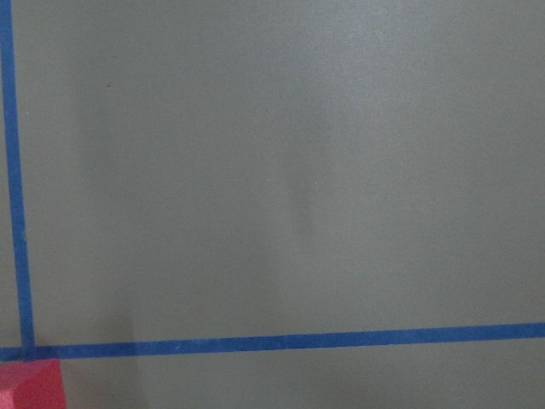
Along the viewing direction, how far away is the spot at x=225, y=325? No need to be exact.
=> 28 centimetres
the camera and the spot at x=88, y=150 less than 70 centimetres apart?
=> yes
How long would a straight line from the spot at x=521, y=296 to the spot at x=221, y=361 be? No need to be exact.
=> 21 centimetres
